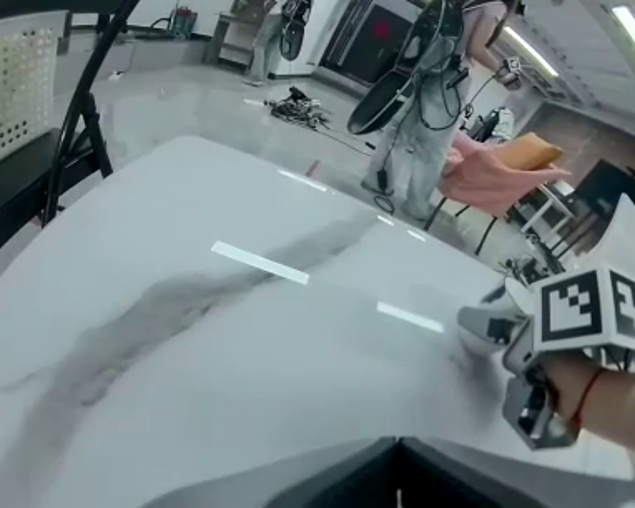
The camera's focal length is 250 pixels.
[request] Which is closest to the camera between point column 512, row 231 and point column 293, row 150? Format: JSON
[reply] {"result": "point column 293, row 150"}
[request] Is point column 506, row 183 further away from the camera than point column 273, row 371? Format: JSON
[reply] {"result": true}
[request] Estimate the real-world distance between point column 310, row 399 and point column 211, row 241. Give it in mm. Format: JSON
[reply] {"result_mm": 182}
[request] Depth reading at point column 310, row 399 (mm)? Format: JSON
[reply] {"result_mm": 172}
